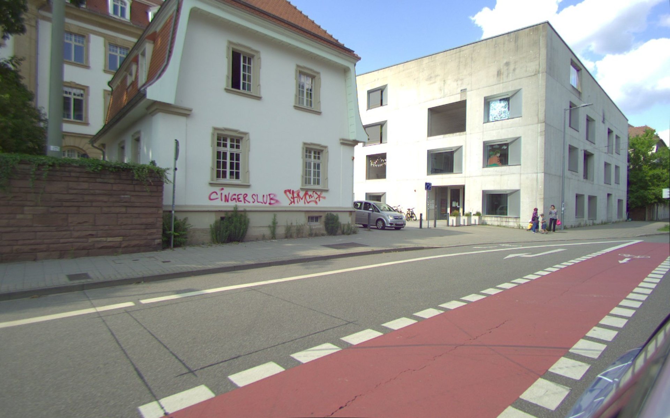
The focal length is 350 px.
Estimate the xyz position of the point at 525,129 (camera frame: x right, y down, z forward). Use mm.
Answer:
(13540, -5089, 24072)

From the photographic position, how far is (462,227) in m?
22.1

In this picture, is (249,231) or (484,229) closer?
(249,231)

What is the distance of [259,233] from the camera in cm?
1311

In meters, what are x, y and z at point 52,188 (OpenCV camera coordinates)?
(-6.75, -0.39, 8.42)

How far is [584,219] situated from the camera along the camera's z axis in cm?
2908

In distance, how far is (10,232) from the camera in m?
7.97

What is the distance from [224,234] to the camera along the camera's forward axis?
11.8m

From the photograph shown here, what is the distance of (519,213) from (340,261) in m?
19.8

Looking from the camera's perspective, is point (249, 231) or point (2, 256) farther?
point (249, 231)

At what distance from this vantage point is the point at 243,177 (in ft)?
42.0

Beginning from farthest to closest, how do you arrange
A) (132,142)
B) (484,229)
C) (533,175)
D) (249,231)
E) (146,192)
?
(533,175)
(484,229)
(132,142)
(249,231)
(146,192)

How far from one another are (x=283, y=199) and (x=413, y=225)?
463 inches

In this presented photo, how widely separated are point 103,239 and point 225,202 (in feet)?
13.1

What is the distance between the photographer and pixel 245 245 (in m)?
11.4

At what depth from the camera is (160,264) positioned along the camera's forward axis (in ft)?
27.1

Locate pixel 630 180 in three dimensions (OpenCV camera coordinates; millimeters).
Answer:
(40382, -3159, 46572)

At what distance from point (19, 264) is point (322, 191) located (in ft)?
33.4

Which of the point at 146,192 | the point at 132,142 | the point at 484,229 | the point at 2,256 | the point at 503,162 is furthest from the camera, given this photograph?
the point at 503,162

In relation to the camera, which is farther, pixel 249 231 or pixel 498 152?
pixel 498 152

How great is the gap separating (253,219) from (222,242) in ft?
5.24

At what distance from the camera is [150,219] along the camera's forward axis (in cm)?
989

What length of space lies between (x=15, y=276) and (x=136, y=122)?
782cm
